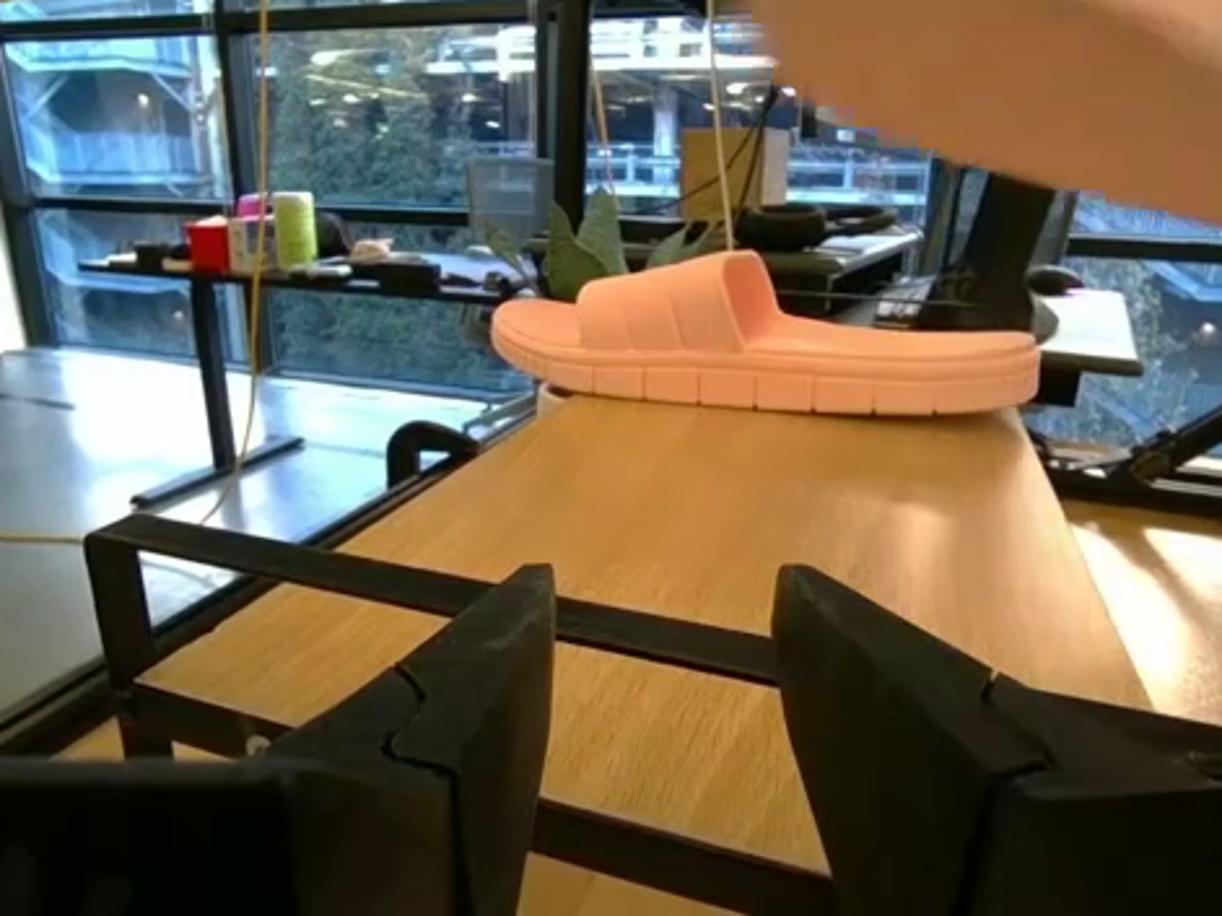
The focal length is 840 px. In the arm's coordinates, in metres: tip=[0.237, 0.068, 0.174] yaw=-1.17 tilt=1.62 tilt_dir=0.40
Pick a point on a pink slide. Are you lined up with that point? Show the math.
Pink slide: pixel (675, 333)
Spot straight below the gripper: below the picture
Error right in the picture ~ 0.026 m
Error up in the picture ~ 0.279 m
Picture right, in the arm's axes = (cos(yaw), sin(yaw)) = (cos(-1.17), sin(-1.17)) = (0.390, -0.921)
Picture up, in the arm's axes = (-sin(yaw), cos(yaw)) = (0.921, 0.390)
Move = error right * picture right + error up * picture up = 0.026 * (0.390, -0.921) + 0.279 * (0.921, 0.390) = (0.267, 0.085) m
Goal = tip + move = (0.237, 0.068) + (0.267, 0.085) = (0.504, 0.153) m
Length of the move = sqrt(0.267**2 + 0.085**2) = 0.280 m
Lined up (within 0.02 m)? 0.280 >= 0.02, so no
